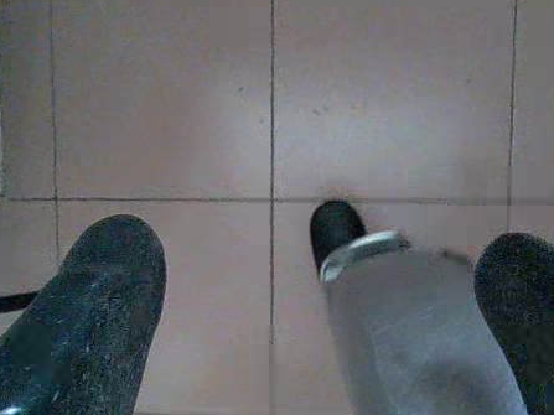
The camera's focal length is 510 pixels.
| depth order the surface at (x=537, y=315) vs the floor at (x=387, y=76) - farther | The floor at (x=387, y=76) |
